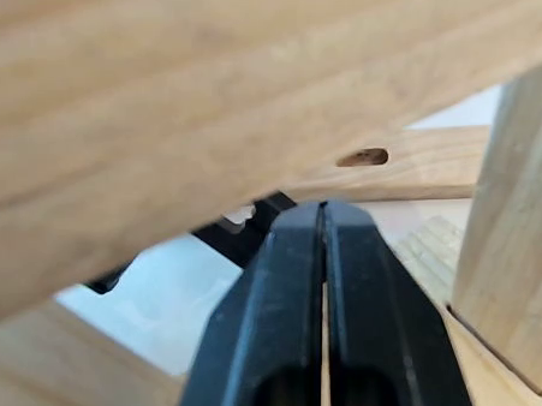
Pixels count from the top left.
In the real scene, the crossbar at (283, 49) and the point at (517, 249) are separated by 3.9 inches, point to point.
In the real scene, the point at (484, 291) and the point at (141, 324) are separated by 5.6 inches, point to point.
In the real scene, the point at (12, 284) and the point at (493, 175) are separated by 4.5 inches, point to point.
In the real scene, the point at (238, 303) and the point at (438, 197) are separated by 5.9 inches, point to point.
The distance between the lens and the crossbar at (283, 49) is 1.8 inches.
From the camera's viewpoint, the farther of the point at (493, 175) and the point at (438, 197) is the point at (438, 197).
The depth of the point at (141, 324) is 6.7 inches.
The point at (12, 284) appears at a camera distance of 1.9 inches.
